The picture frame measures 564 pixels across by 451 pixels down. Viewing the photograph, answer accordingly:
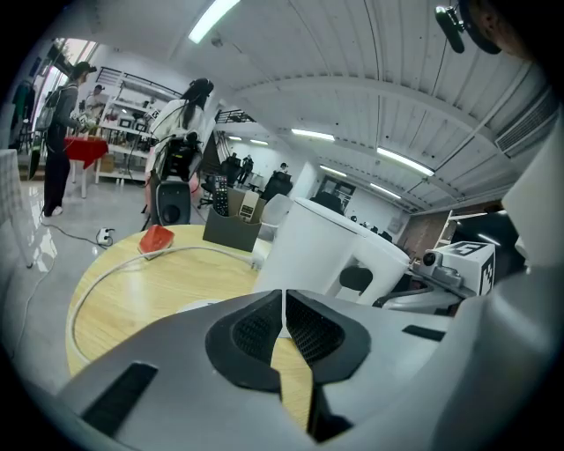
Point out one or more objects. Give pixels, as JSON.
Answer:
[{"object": "white ribbed ceiling", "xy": [352, 79]}]

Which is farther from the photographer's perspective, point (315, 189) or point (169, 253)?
point (315, 189)

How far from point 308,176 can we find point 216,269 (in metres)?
4.66

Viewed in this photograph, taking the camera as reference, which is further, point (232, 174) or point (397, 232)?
point (397, 232)

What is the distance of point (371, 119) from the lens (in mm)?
1810

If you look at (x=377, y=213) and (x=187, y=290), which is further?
(x=377, y=213)

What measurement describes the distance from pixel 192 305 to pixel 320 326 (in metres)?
0.21

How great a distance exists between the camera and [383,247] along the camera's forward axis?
11.9cm

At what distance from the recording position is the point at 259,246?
1.565 feet

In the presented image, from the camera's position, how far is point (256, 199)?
0.41 meters

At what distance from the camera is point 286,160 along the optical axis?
446.7 cm

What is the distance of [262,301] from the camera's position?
83 mm

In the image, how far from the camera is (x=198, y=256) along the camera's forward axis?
29.1cm

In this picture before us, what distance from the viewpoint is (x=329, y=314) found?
0.208 ft

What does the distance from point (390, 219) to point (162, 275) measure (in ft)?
18.35

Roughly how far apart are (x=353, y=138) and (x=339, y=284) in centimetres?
384.5

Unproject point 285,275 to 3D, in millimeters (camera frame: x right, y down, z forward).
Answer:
(4, 72, 182)

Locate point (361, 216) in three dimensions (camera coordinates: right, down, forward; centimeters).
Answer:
(281.0, -30.6, 429.9)
